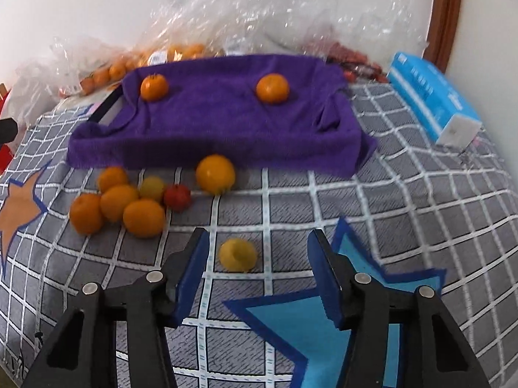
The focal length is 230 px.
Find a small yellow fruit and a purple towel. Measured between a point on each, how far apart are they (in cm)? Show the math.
Small yellow fruit: pixel (238, 254), depth ≈ 14.8 cm
Purple towel: pixel (224, 117), depth ≈ 26.6 cm
Difference across the image ≈ 12.7 cm
Depth difference = 26.6 − 14.8 = 11.8 cm
Total distance = √(difference across the image² + depth difference²) = √(12.7² + 11.8²) = 17.3 cm
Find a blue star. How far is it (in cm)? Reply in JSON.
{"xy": [312, 323], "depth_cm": 12.0}
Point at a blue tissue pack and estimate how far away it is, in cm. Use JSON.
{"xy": [434, 102], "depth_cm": 21.3}
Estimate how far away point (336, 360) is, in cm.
10.2
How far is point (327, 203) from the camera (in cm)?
18.4
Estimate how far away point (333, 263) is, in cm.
8.4
